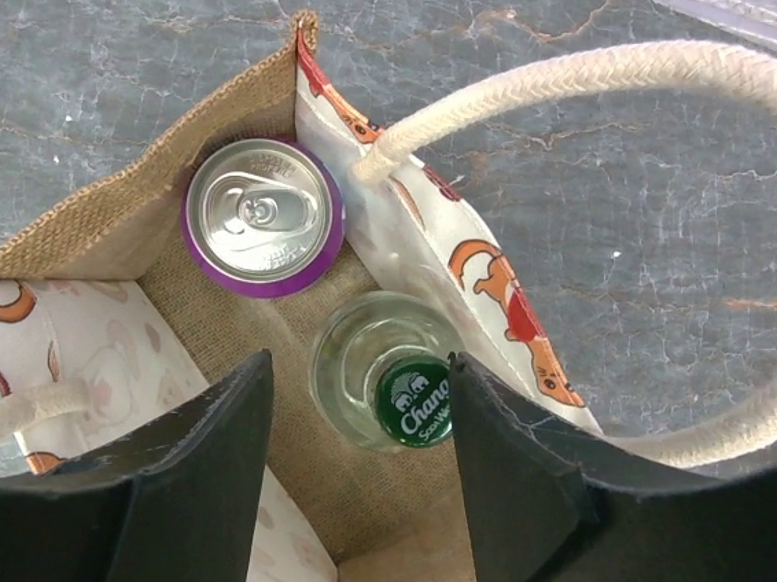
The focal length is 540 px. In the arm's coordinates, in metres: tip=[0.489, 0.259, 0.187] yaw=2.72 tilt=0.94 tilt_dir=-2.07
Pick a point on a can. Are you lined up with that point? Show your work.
Can: pixel (264, 210)
Going straight down, the gripper lands at: (350, 363)
Error right in the image ≈ -0.031 m
Error up in the image ≈ 0.056 m
Image right, in the arm's axes = (cos(yaw), sin(yaw)) = (cos(2.72), sin(2.72)) = (-0.912, 0.409)
Image up, in the arm's axes = (-sin(yaw), cos(yaw)) = (-0.409, -0.912)
Move = error right * image right + error up * image up = -0.031 * (-0.912, 0.409) + 0.056 * (-0.409, -0.912) = (0.005, -0.064) m
Target = tip + move = (0.489, 0.259) + (0.005, -0.064) = (0.494, 0.195) m
Length of the move = sqrt(0.005^2 + (-0.064)^2) = 0.064 m
Lined up (within 0.02 m)? 0.064 >= 0.02, so no
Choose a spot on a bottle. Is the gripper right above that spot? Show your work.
Bottle: pixel (380, 352)
Going straight down, the gripper lands at: (350, 363)
Error right in the image ≈ 0.010 m
Error up in the image ≈ 0.005 m
Image right, in the arm's axes = (cos(yaw), sin(yaw)) = (cos(2.72), sin(2.72)) = (-0.912, 0.409)
Image up, in the arm's axes = (-sin(yaw), cos(yaw)) = (-0.409, -0.912)
Move = error right * image right + error up * image up = 0.010 * (-0.912, 0.409) + 0.005 * (-0.409, -0.912) = (-0.011, 0.000) m
Target = tip + move = (0.489, 0.259) + (-0.011, 0.000) = (0.478, 0.259) m
Length of the move = sqrt((-0.011)^2 + 0.000^2) = 0.011 m
Lined up (within 0.02 m)? 0.011 < 0.02, so yes
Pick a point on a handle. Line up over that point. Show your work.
Handle: pixel (740, 73)
Going straight down, the gripper lands at: (350, 363)
Error right in the image ≈ 0.059 m
Error up in the image ≈ 0.055 m
Image right, in the arm's axes = (cos(yaw), sin(yaw)) = (cos(2.72), sin(2.72)) = (-0.912, 0.409)
Image up, in the arm's axes = (-sin(yaw), cos(yaw)) = (-0.409, -0.912)
Move = error right * image right + error up * image up = 0.059 * (-0.912, 0.409) + 0.055 * (-0.409, -0.912) = (-0.076, -0.026) m
Target = tip + move = (0.489, 0.259) + (-0.076, -0.026) = (0.413, 0.233) m
Length of the move = sqrt((-0.076)^2 + (-0.026)^2) = 0.080 m
Lined up to begin with (within 0.02 m)? 0.080 >= 0.02, so no
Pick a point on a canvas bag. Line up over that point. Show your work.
Canvas bag: pixel (111, 231)
Going straight down, the gripper lands at: (350, 363)
Error right in the image ≈ -0.082 m
Error up in the image ≈ 0.046 m
Image right, in the arm's axes = (cos(yaw), sin(yaw)) = (cos(2.72), sin(2.72)) = (-0.912, 0.409)
Image up, in the arm's axes = (-sin(yaw), cos(yaw)) = (-0.409, -0.912)
Move = error right * image right + error up * image up = -0.082 * (-0.912, 0.409) + 0.046 * (-0.409, -0.912) = (0.056, -0.075) m
Target = tip + move = (0.489, 0.259) + (0.056, -0.075) = (0.545, 0.184) m
Length of the move = sqrt(0.056^2 + (-0.075)^2) = 0.094 m
Lined up to begin with (within 0.02 m)? 0.094 >= 0.02, so no
